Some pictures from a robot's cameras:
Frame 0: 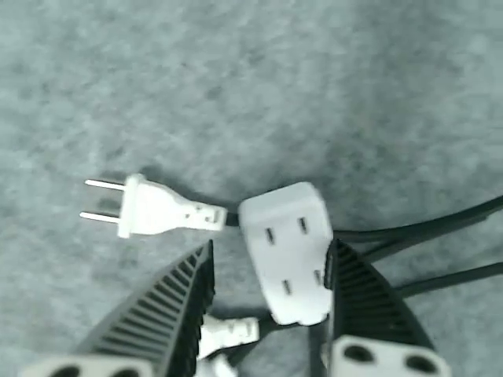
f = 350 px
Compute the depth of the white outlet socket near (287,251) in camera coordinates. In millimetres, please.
~136 mm
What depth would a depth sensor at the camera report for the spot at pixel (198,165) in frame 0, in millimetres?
~144 mm
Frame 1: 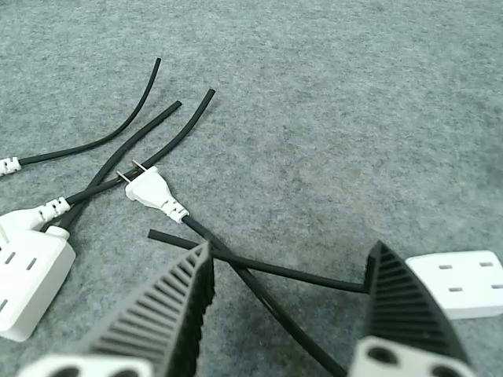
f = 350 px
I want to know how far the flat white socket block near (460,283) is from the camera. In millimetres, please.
~173 mm
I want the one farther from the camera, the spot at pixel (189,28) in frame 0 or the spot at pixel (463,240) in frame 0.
The spot at pixel (463,240) in frame 0
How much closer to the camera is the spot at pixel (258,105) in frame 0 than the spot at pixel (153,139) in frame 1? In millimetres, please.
110 mm
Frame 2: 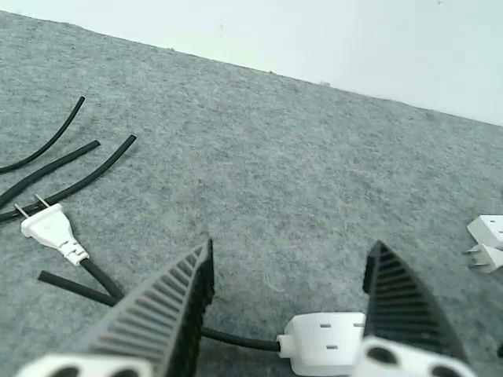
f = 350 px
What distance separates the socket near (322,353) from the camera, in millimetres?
~188 mm
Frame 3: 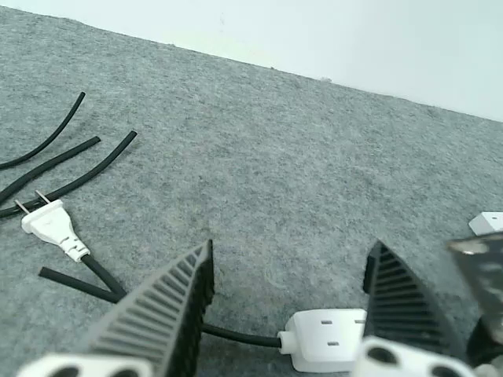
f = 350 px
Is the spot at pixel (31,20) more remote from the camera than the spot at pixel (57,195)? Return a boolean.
True
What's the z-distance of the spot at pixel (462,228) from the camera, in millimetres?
~327 mm
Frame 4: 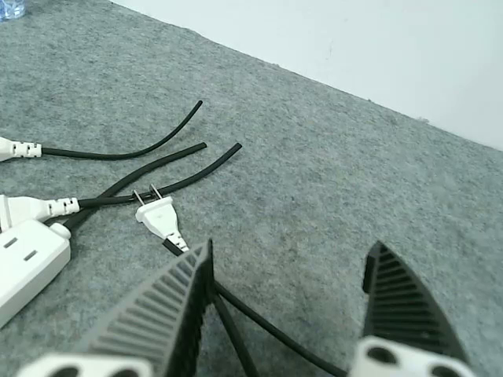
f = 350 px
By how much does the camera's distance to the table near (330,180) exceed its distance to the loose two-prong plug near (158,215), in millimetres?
~71 mm
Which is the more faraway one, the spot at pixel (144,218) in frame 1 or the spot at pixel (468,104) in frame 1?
The spot at pixel (468,104) in frame 1
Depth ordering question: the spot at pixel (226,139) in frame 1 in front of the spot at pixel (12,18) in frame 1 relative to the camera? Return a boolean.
True
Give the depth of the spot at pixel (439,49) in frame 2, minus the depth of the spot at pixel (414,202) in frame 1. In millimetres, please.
210 mm
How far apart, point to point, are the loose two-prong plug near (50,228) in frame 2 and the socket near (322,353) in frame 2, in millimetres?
~166 mm
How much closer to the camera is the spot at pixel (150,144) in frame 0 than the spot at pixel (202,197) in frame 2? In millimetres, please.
126 mm
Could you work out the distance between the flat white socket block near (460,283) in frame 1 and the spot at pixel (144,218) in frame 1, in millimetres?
~172 mm
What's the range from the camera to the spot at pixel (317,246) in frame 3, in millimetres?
~261 mm
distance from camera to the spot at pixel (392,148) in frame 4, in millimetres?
~317 mm
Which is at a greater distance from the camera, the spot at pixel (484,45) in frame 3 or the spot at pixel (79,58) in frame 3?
The spot at pixel (484,45) in frame 3
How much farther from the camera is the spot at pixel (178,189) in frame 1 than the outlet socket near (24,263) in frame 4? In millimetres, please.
76 mm
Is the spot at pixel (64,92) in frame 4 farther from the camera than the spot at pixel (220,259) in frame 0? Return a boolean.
True
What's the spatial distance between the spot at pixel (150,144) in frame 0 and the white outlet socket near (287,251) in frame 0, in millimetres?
~69 mm
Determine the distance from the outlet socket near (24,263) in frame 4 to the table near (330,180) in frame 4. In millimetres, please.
~197 mm
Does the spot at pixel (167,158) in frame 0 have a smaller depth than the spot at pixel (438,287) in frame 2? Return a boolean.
True
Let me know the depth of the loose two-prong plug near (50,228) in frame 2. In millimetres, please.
~203 mm
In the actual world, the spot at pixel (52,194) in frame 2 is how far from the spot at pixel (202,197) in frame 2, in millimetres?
~100 mm
